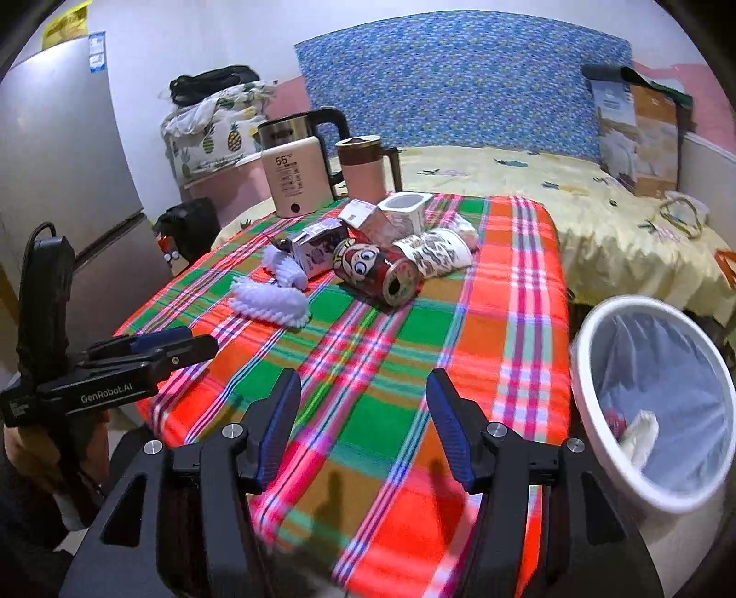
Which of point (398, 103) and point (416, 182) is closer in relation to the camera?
point (416, 182)

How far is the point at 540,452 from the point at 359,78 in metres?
1.709

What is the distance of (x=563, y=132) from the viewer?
957 mm

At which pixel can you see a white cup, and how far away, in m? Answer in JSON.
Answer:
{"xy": [405, 209], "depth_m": 0.324}

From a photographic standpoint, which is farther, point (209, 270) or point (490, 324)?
point (209, 270)

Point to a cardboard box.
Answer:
(640, 138)

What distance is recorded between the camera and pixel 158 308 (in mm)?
364

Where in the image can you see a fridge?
(60, 184)

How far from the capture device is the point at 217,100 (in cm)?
84.1

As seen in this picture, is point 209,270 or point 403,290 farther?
point 209,270

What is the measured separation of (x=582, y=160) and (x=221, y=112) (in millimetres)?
1745

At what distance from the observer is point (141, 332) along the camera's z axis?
32.0cm

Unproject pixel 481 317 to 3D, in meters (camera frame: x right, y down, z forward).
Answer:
(0.111, 0.012, 0.241)

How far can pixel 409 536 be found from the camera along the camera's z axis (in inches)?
4.56

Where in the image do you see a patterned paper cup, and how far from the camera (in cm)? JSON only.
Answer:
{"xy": [435, 258], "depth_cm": 29.1}

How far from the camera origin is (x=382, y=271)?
25.2cm

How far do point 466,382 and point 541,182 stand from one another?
3.072 feet

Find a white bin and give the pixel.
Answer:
(653, 414)

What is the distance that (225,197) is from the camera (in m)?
1.160

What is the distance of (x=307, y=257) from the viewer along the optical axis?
0.323m

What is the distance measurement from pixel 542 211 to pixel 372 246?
354 millimetres

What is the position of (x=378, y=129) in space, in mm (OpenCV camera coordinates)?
(102, -983, 1361)

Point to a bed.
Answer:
(598, 207)
